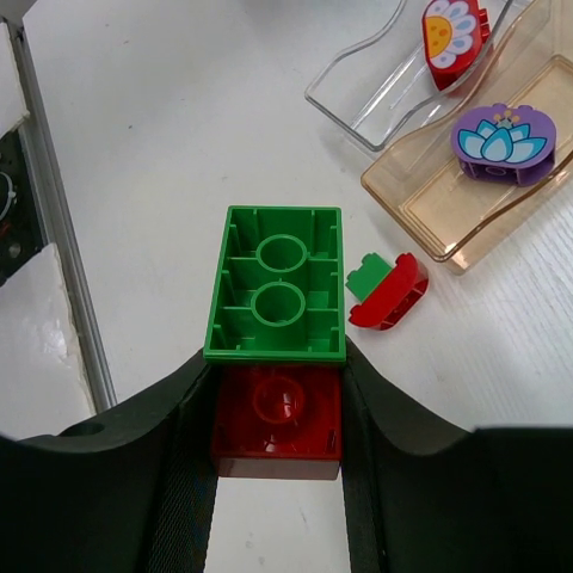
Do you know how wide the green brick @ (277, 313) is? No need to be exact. about 32 mm
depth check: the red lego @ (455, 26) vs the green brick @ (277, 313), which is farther the red lego
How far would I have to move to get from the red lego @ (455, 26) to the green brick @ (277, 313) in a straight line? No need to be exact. about 297 mm
